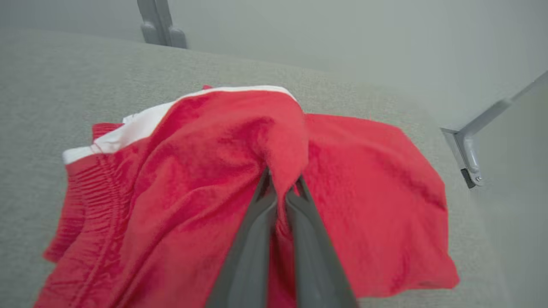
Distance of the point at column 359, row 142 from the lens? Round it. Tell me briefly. Roughly 0.20 m.
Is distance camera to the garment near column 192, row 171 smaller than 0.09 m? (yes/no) No
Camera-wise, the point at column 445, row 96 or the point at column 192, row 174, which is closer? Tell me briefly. Going with the point at column 192, row 174.
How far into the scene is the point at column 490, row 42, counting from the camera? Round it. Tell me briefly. 0.48 m or so.
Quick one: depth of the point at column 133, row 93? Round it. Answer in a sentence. The point at column 133, row 93 sits about 0.22 m away.
